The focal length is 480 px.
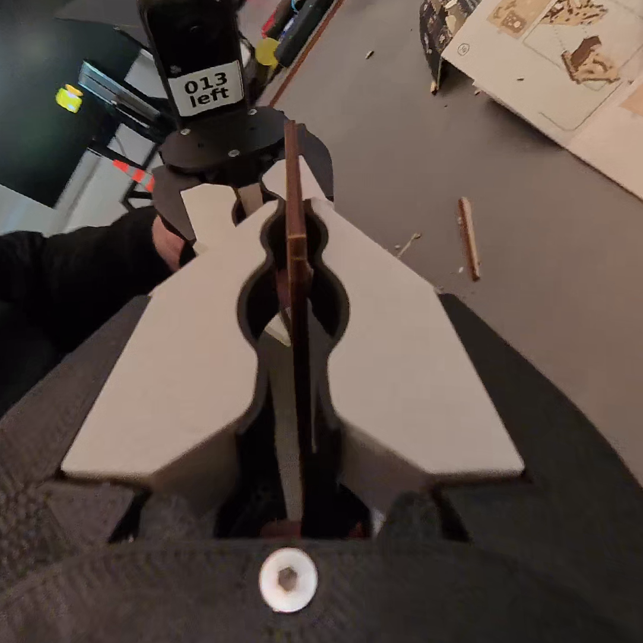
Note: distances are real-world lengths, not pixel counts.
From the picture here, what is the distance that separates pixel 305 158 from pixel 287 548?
0.209 metres

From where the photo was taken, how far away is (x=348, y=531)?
0.245m

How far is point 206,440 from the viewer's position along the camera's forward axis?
70 mm

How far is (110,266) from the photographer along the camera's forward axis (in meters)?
0.382

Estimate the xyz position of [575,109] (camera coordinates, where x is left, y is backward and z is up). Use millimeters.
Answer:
(-121, -225, 103)

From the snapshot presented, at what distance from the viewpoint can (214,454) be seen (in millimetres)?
70

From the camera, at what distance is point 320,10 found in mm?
634

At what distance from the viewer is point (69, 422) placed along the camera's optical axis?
0.231 feet

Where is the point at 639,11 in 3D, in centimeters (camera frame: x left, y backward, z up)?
(-14.2, -20.4, 14.0)

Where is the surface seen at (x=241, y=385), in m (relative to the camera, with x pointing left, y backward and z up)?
(0.013, -0.078, -0.009)

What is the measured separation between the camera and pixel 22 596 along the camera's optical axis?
0.169ft

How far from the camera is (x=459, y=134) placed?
0.988ft

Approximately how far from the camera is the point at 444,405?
0.253 feet
